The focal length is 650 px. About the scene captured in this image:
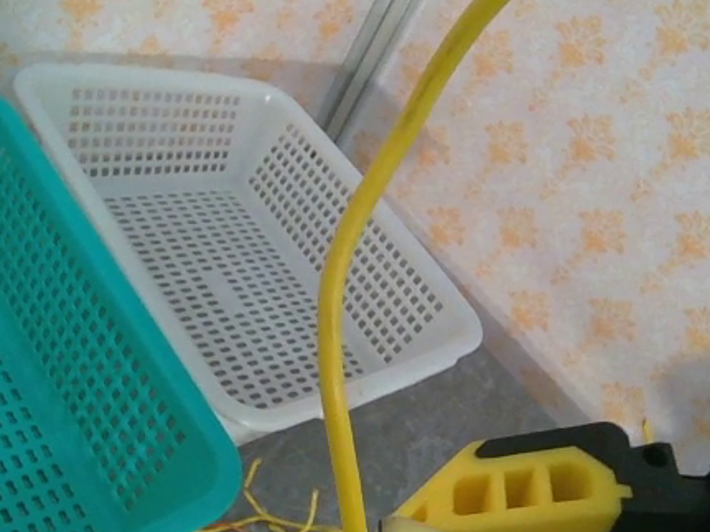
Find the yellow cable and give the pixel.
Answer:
(331, 300)

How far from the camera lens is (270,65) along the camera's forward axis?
71.0 centimetres

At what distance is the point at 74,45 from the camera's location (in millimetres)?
538

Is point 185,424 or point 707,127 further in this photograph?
point 707,127

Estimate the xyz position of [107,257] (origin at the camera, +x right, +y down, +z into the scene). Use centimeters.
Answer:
(-15.1, -0.5, 40.1)

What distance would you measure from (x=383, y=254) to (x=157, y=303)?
0.245 metres

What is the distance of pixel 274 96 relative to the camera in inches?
25.66

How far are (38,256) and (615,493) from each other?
392 mm

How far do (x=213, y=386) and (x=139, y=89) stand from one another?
0.313 meters

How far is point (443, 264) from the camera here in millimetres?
793

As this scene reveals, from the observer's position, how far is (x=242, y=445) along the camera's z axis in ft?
1.547

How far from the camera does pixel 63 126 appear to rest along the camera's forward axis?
0.535 m

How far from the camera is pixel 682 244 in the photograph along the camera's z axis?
2.020 feet

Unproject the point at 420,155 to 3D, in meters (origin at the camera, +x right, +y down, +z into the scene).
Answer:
(0.079, -0.130, 0.784)

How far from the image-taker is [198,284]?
56.0 cm

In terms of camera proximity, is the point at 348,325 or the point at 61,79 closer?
the point at 61,79

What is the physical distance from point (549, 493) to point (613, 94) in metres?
0.564
